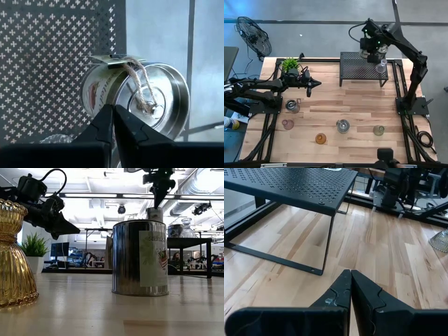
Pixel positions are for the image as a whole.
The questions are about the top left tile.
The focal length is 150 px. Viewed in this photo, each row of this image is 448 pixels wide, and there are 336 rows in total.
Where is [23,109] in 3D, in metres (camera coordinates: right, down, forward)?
(-0.206, 0.060, 0.334)

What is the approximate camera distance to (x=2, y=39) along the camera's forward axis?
0.304 m

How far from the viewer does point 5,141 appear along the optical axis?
325 millimetres

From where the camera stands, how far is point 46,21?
332 mm

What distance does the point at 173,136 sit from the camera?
0.148 metres

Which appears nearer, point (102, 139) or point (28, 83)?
point (102, 139)

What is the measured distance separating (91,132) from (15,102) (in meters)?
0.339

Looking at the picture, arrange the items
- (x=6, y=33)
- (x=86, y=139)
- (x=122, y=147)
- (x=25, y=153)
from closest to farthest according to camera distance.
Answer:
(x=25, y=153) → (x=86, y=139) → (x=122, y=147) → (x=6, y=33)

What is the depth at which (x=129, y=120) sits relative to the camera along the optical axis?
79 millimetres

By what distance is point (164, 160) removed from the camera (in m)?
0.040

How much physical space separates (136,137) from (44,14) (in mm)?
361

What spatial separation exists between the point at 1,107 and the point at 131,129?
359 mm

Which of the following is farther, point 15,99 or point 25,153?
point 15,99

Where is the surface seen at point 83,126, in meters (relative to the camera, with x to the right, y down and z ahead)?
(-0.077, 0.113, 0.395)

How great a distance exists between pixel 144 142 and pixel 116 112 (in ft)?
0.111

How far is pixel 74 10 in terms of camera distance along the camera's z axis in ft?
1.166

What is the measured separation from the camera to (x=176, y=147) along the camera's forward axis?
3.6cm
